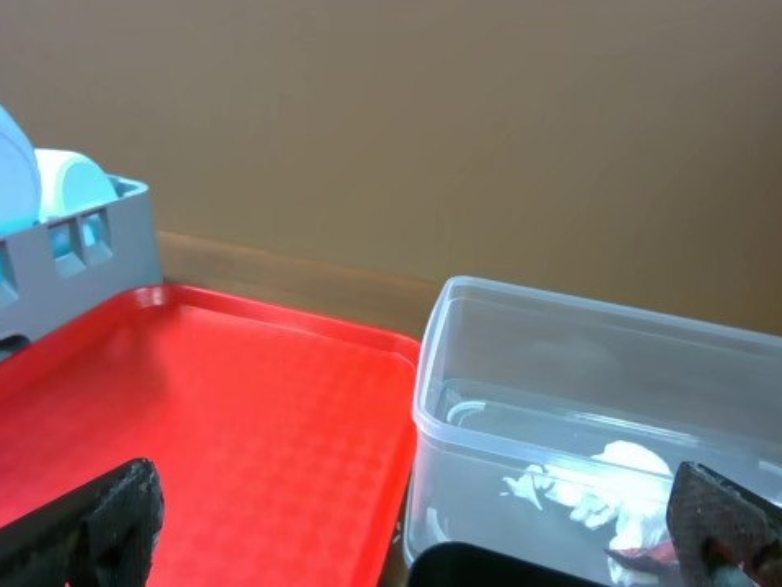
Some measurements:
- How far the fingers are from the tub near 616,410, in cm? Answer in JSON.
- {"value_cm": 36.3}
